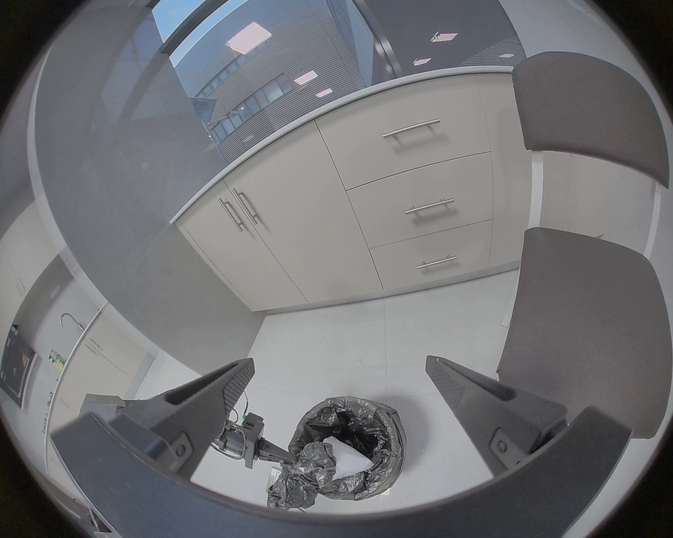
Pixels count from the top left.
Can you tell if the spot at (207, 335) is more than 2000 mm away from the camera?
nope
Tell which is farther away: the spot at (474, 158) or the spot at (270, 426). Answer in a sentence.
Of the spot at (474, 158) and the spot at (270, 426), the camera is farther from the spot at (270, 426).
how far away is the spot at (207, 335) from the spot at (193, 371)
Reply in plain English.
Straight-line distance, the spot at (193, 371) to the spot at (207, 335): 189 mm.
